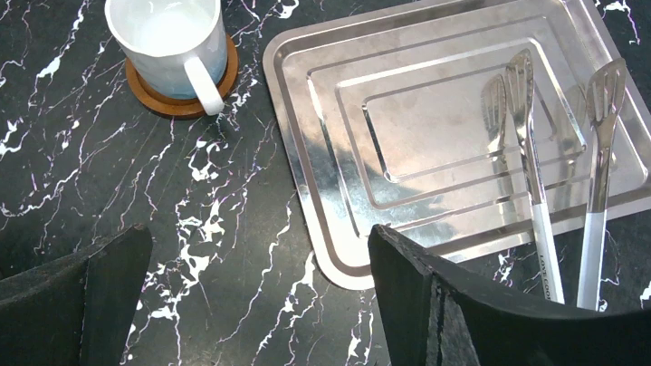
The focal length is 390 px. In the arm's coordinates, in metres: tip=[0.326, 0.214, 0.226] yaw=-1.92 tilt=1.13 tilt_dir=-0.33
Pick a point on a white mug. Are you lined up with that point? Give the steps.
White mug: at (163, 1)
Where the gripper would land, going straight down: (271, 266)
Error right in the image ≈ -0.084 m
Error up in the image ≈ 0.201 m
Image right, in the arm's axes = (cos(yaw), sin(yaw)) = (cos(-1.92), sin(-1.92)) = (-0.342, -0.940)
Image up, in the arm's axes = (-sin(yaw), cos(yaw)) = (0.940, -0.342)
Move = error right × image right + error up × image up = -0.084 × (-0.342, -0.940) + 0.201 × (0.940, -0.342) = (0.218, 0.010) m
New position = tip + move = (0.326, 0.214) + (0.218, 0.010) = (0.544, 0.224) m
Distance to move = √(0.218² + 0.010²) = 0.218 m
Lined up (within 0.02 m)? 0.218 ≥ 0.02, so no
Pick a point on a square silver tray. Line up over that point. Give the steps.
Square silver tray: at (379, 74)
Where the gripper would land, going straight down: (271, 266)
Error right in the image ≈ 0.108 m
Error up in the image ≈ 0.187 m
Image right, in the arm's axes = (cos(yaw), sin(yaw)) = (cos(-1.92), sin(-1.92)) = (-0.342, -0.940)
Image up, in the arm's axes = (-sin(yaw), cos(yaw)) = (0.940, -0.342)
Move = error right × image right + error up × image up = 0.108 × (-0.342, -0.940) + 0.187 × (0.940, -0.342) = (0.139, -0.165) m
New position = tip + move = (0.326, 0.214) + (0.139, -0.165) = (0.465, 0.049) m
Distance to move = √(0.139² + (-0.165)²) = 0.216 m
Lined up to begin with (within 0.02 m)? 0.216 ≥ 0.02, so no
